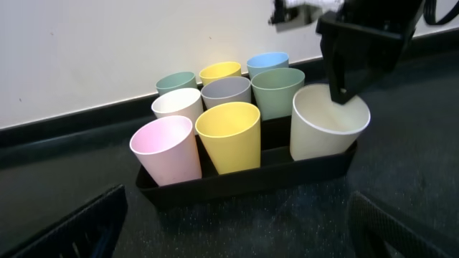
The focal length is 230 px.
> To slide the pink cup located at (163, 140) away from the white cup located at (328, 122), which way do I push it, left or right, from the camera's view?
left
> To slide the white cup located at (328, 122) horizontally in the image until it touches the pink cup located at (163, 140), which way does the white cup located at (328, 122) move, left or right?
left
